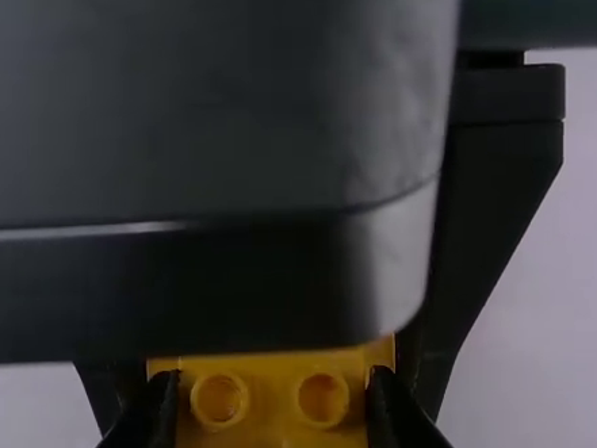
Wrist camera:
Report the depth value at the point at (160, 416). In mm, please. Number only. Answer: 77
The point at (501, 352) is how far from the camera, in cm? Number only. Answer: 14.8
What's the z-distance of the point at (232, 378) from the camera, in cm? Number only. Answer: 8.7
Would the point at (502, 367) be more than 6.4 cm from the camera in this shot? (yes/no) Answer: Yes.
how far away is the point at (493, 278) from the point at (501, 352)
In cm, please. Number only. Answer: 6.2
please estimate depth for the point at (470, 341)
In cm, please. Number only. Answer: 14.8
